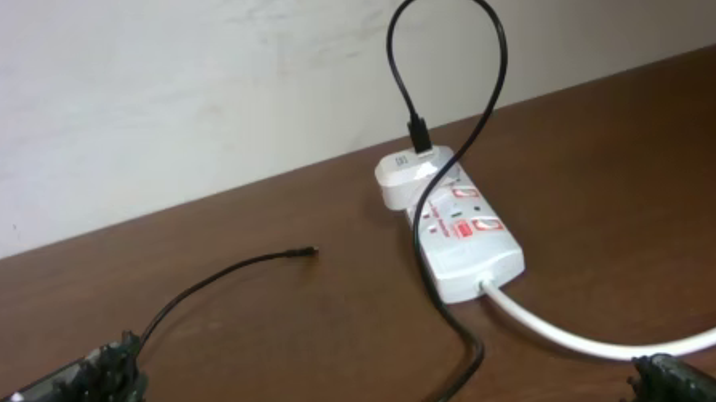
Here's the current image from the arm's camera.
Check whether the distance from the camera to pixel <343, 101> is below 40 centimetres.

No

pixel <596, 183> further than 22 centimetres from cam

Yes

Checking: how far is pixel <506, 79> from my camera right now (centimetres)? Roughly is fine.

62

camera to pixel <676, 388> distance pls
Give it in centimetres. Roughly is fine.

8

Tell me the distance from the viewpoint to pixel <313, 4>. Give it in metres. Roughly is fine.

0.55

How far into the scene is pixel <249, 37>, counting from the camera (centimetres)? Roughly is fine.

56

